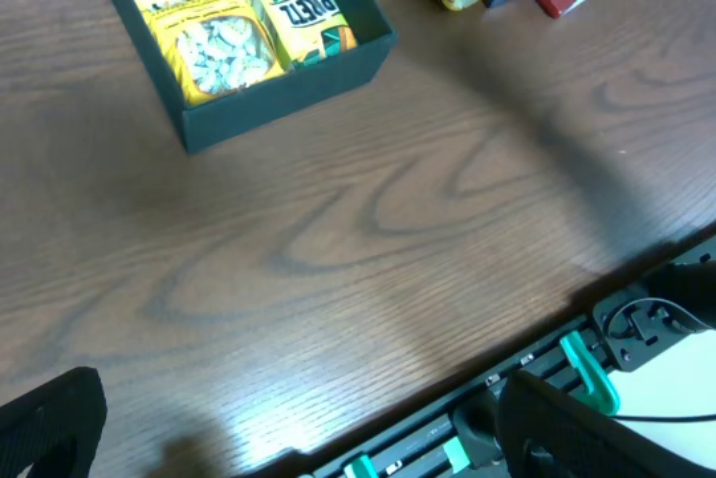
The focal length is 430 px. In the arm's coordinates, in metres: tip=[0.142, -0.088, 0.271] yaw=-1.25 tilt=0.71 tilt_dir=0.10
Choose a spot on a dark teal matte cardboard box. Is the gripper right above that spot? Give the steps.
Dark teal matte cardboard box: pixel (207, 124)
Spot straight below the gripper: (233, 355)
Gap right in the picture ≈ -0.031 m
Gap up in the picture ≈ 0.186 m
Picture right, in the arm's axes = (cos(yaw), sin(yaw)) = (cos(-1.25), sin(-1.25)) = (0.315, -0.949)
Picture up, in the arm's axes = (-sin(yaw), cos(yaw)) = (0.949, 0.315)
Move = gap right × picture right + gap up × picture up = -0.031 × (0.315, -0.949) + 0.186 × (0.949, 0.315) = (0.167, 0.088) m
New position = tip + move = (0.142, -0.088) + (0.167, 0.088) = (0.309, 0.000) m
Distance to move = √(0.167² + 0.088²) = 0.189 m
Lined up (within 0.02 m)? 0.189 ≥ 0.02, so no
